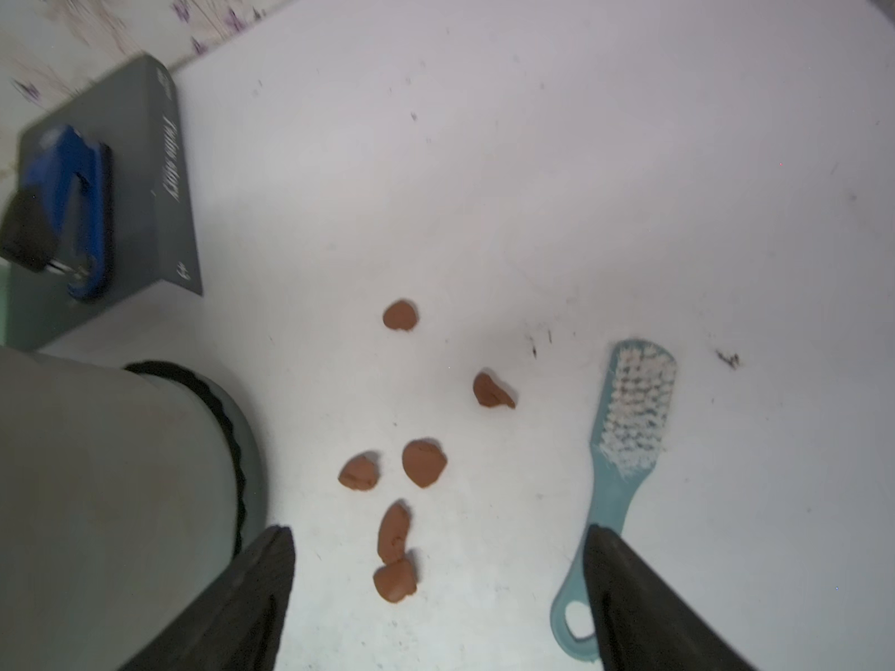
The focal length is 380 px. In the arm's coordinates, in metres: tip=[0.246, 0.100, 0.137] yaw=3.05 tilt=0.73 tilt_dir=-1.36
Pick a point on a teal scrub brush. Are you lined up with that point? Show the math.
Teal scrub brush: pixel (635, 418)
Where the gripper would land if lowered vertically: (488, 479)
Gap right in the picture: about 0.083 m
Gap up in the picture: about 0.034 m
Picture right, in the arm's axes = (cos(yaw), sin(yaw)) = (cos(3.05), sin(3.05)) = (-0.996, 0.091)
Picture up, in the arm's axes = (-sin(yaw), cos(yaw)) = (-0.091, -0.996)
Move = gap right * picture right + gap up * picture up = 0.083 * (-0.996, 0.091) + 0.034 * (-0.091, -0.996) = (-0.086, -0.026) m
Target = tip + move = (0.246, 0.100) + (-0.086, -0.026) = (0.160, 0.074) m
Length of the move = sqrt((-0.086)^2 + (-0.026)^2) = 0.090 m
Lined up (within 0.02 m)? 0.090 >= 0.02, so no
